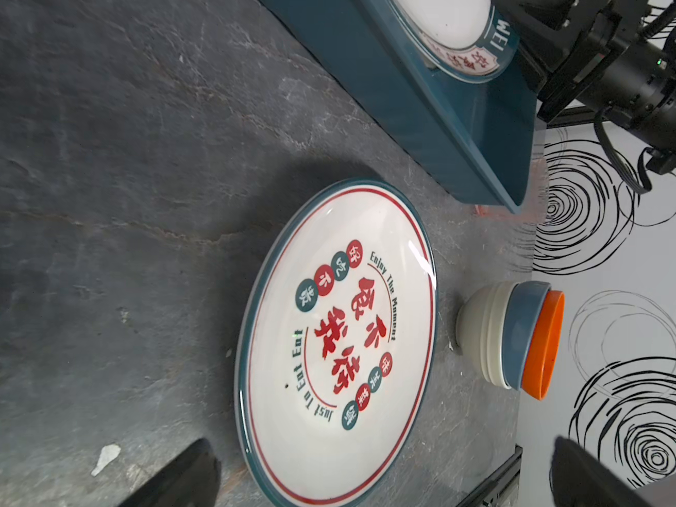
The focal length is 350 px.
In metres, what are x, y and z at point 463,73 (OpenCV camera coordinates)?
(0.094, -0.124, 0.246)

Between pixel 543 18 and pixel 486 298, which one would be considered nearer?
pixel 543 18

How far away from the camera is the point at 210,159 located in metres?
0.171

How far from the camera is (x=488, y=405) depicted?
0.508 metres

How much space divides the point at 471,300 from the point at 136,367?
13.14 inches

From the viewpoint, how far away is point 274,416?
7.71 inches

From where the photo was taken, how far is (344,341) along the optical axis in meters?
0.243

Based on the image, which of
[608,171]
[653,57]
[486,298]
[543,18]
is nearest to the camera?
[653,57]

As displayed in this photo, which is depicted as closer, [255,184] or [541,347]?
[255,184]

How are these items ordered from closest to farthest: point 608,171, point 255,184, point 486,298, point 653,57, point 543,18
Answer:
point 255,184
point 653,57
point 543,18
point 486,298
point 608,171

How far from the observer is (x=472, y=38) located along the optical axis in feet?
0.874

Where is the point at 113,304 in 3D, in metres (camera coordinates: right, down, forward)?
(-0.084, 0.018, 0.145)

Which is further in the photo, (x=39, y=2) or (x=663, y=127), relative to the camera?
(x=663, y=127)

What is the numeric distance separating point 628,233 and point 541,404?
39.4cm

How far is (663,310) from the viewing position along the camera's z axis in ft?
1.948

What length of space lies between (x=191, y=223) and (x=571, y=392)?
79.6cm

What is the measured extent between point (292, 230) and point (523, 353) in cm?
27.3

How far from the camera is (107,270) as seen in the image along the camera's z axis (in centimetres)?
14.4

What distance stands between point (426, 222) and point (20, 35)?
28.3 cm

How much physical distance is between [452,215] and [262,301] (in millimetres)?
274

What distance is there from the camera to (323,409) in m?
0.230

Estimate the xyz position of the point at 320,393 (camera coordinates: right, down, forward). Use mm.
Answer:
(-10, 86, 229)

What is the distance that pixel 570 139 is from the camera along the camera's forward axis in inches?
30.63
